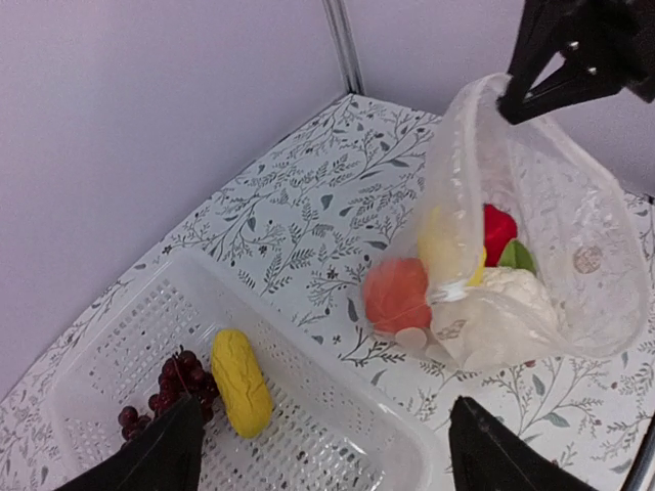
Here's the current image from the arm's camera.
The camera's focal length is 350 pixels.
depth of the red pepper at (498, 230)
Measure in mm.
285 millimeters.
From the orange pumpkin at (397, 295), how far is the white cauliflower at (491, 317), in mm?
89 millimeters.
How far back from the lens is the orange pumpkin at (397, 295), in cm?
29.7 centimeters.
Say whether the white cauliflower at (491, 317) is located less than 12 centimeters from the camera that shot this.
No.
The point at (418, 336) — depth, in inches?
11.8 inches.
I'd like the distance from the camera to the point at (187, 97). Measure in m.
0.504 meters.
